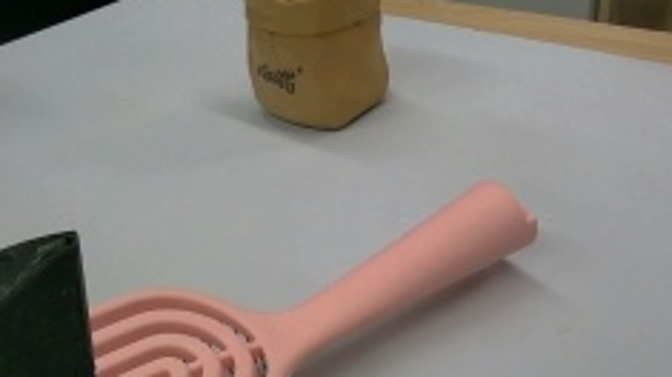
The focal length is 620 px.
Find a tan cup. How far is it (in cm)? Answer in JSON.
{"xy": [315, 49], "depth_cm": 33.1}
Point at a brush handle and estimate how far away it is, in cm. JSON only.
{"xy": [484, 227], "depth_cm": 22.0}
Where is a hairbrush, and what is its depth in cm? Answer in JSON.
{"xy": [198, 358], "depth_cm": 18.7}
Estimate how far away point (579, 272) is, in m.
0.24
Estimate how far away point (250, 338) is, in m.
0.20
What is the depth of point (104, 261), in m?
0.29
